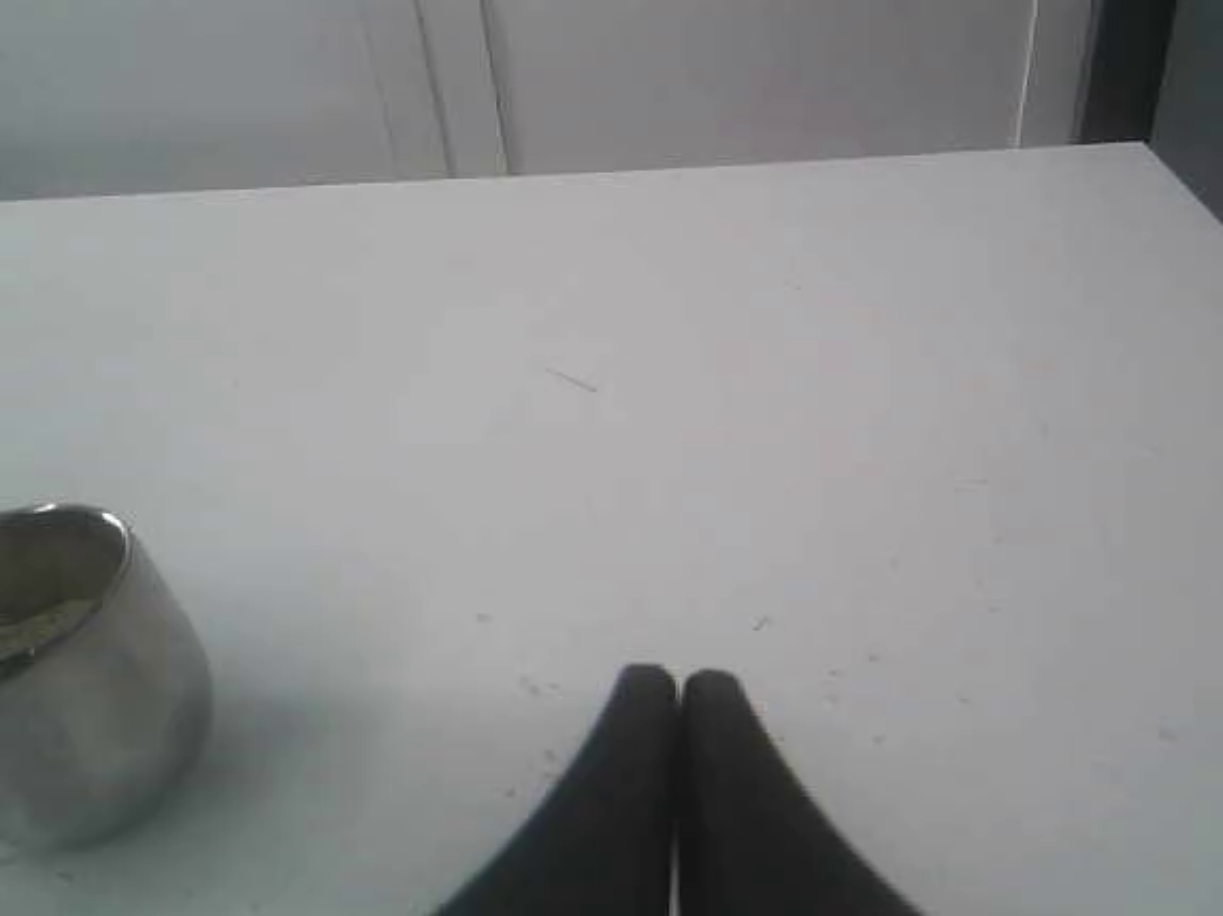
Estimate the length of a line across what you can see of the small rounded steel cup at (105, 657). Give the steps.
True size ~ 9.5 cm
Opposite edges: (105, 512), (105, 838)
Apparent size = 838 - 512 = 326 px
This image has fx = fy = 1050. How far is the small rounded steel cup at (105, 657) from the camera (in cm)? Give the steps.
Depth = focal length * true size / apparent size = 1050 * 9.5 / 326 = 30.6 cm
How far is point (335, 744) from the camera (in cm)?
33.0
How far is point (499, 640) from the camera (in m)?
0.362
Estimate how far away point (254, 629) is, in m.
0.376
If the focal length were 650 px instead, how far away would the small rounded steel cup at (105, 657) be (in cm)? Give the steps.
Depth = focal length * true size / apparent size = 650 * 9.5 / 326 = 18.9 cm
